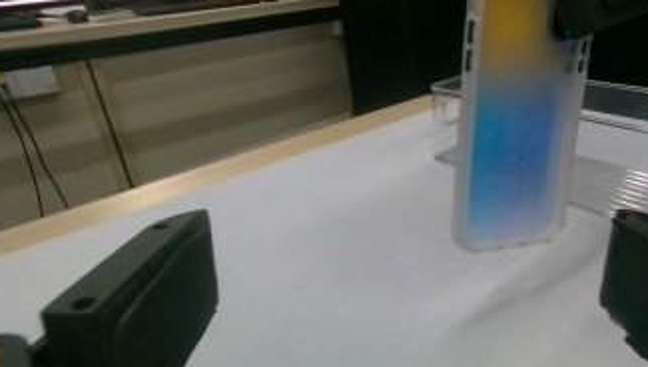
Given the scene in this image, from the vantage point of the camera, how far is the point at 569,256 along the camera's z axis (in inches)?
10.71

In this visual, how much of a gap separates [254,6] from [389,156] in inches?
47.05

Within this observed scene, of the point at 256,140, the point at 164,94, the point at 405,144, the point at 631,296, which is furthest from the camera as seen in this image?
the point at 256,140

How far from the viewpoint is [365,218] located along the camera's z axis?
13.40 inches

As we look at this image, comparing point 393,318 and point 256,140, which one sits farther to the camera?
point 256,140

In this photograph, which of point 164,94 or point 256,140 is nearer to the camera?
point 164,94

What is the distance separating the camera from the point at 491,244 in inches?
9.63

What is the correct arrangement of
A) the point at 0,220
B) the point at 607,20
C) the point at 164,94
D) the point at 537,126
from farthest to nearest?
the point at 164,94, the point at 0,220, the point at 537,126, the point at 607,20

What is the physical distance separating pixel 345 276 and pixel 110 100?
1320 millimetres

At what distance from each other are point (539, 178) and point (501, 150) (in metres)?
0.032

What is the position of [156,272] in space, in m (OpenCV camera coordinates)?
(-0.027, 0.015, 0.074)

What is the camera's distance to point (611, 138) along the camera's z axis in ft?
1.315

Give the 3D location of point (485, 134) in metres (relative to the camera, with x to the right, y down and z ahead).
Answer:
(0.086, -0.026, 0.224)

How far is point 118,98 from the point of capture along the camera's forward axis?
139.4 cm

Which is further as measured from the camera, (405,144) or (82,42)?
(82,42)

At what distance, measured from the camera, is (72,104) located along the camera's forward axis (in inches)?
51.69

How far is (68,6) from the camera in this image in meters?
1.529

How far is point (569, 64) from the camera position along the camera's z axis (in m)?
0.221

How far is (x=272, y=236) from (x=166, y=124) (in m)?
1.291

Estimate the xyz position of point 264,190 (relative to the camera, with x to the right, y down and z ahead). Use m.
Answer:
(-0.053, 0.007, 0.399)

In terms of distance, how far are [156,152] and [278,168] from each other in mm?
1191

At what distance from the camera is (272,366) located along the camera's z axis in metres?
0.221

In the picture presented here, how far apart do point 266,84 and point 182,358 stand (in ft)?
5.483
